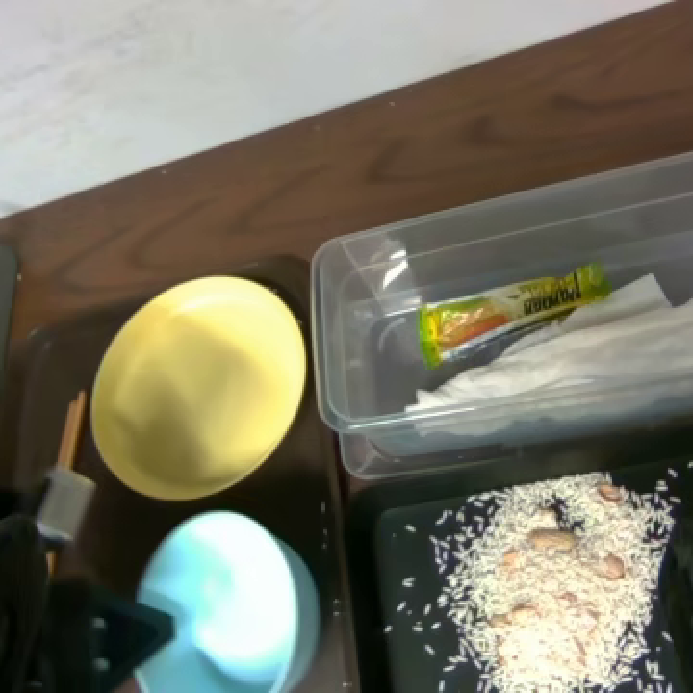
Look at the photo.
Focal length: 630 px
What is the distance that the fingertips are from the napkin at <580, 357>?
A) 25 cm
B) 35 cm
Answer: B
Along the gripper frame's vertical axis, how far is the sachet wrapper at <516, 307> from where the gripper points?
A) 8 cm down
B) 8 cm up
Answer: A
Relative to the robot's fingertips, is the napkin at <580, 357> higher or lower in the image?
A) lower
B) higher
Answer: B
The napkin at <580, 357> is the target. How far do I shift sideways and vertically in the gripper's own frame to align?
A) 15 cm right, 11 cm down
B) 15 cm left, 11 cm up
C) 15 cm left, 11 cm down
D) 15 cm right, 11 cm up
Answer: A
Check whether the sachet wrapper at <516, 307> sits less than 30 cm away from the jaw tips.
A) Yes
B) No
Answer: B
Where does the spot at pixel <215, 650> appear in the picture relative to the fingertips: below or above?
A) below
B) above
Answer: A
